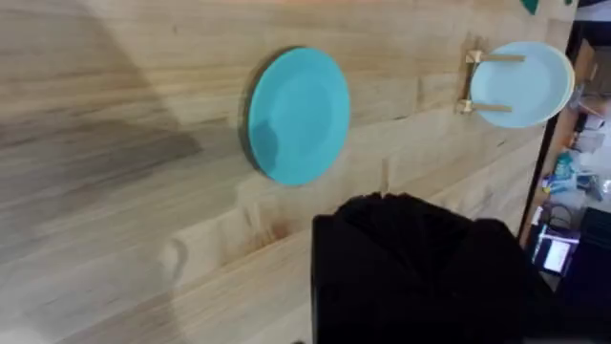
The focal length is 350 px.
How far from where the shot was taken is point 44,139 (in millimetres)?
179

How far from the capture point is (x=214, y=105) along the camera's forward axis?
0.789ft

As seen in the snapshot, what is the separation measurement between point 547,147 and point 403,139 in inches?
69.93

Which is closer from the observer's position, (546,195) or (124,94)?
(124,94)

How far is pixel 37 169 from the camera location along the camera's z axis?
0.180m

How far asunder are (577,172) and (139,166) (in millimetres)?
2445

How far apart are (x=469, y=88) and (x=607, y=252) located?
2.117 meters

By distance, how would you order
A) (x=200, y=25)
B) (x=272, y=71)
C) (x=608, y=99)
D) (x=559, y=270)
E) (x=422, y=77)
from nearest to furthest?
(x=200, y=25) → (x=272, y=71) → (x=422, y=77) → (x=608, y=99) → (x=559, y=270)

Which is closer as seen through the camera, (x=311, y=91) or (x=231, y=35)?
(x=231, y=35)

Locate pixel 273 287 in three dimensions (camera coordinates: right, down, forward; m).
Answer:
(-0.028, 0.107, 0.333)

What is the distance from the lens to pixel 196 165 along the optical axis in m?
0.243

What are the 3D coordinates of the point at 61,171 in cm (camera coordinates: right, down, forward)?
(-13.0, -0.2, 18.7)

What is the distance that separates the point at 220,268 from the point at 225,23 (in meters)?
0.184

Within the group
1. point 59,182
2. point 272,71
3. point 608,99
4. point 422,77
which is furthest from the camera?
point 608,99

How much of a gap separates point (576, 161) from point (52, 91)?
2.532 m

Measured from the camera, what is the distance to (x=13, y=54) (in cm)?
16.3

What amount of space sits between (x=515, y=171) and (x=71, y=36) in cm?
90.5

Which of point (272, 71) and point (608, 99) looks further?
point (608, 99)

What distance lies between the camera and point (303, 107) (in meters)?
0.292

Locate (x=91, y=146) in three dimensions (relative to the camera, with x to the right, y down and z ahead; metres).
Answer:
(-0.118, -0.016, 0.194)

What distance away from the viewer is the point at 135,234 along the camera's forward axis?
8.84 inches

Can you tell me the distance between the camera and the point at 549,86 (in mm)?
450

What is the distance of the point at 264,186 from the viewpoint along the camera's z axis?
0.956ft
